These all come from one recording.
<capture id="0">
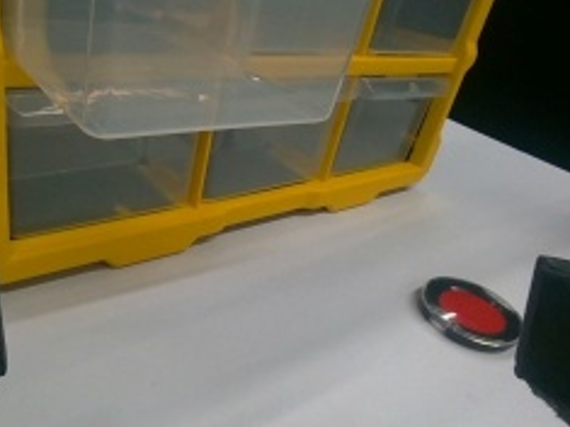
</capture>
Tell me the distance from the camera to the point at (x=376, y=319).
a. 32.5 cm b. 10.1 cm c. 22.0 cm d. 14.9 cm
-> a.
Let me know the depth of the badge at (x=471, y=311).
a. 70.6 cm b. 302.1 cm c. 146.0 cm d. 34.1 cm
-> d.
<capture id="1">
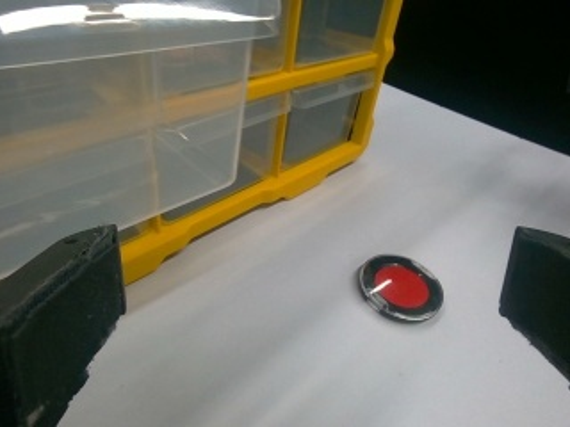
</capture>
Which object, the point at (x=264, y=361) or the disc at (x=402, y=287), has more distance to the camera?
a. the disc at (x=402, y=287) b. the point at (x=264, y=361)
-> a.
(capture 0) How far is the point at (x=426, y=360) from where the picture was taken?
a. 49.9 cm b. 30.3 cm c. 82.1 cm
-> b.
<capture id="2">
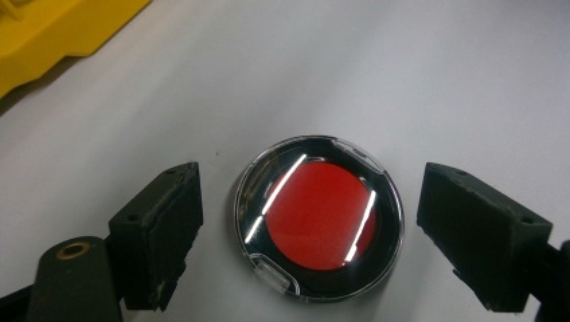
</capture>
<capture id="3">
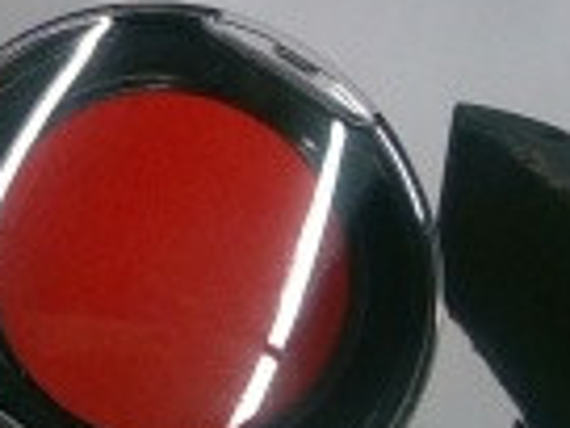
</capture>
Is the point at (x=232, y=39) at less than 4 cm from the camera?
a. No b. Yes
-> a.
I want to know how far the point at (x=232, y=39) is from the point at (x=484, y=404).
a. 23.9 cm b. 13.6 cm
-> b.
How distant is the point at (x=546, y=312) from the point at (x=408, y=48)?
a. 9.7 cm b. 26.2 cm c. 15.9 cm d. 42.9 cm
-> c.
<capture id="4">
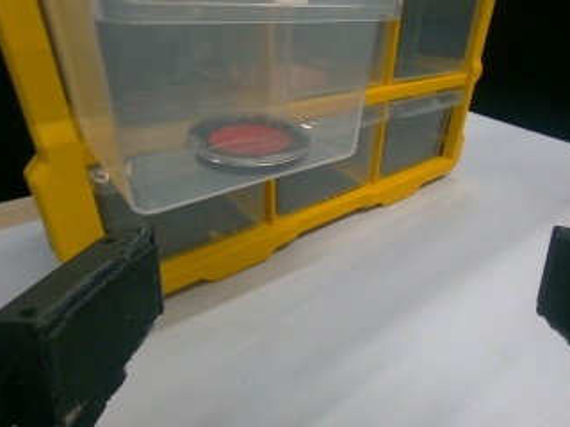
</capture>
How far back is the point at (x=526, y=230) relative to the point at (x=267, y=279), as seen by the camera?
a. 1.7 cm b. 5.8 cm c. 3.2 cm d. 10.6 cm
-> b.
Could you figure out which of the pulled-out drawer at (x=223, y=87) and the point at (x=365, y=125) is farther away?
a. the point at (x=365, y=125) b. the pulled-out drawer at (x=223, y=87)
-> a.
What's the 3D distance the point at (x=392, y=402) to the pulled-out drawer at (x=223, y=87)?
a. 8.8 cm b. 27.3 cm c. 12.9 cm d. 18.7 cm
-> d.
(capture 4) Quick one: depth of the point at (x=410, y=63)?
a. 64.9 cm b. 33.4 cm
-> b.
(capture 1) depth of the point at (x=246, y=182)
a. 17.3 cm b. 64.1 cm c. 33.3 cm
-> c.
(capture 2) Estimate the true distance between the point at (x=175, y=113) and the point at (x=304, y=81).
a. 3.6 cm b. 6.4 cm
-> b.
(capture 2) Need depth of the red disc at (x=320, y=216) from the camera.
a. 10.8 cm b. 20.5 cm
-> a.
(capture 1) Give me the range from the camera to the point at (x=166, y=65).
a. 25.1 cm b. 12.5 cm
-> b.
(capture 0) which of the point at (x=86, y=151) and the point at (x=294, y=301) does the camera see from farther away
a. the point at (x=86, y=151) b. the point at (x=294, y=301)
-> b.
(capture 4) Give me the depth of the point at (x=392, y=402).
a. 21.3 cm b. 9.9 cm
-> a.
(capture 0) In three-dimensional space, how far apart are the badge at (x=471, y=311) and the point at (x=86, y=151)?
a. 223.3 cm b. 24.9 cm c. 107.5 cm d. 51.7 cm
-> b.
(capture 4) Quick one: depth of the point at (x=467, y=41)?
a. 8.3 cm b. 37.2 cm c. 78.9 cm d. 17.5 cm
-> b.
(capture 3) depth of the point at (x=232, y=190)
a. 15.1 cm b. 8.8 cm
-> b.
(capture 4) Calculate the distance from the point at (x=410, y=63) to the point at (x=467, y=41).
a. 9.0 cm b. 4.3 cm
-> a.
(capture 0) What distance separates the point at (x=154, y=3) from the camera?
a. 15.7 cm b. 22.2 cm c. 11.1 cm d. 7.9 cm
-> a.
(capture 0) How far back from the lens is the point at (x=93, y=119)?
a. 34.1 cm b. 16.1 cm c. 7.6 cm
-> b.
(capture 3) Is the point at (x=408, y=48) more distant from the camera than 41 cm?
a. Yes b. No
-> b.
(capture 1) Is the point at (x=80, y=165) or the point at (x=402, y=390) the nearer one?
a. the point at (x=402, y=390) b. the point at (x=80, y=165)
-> b.
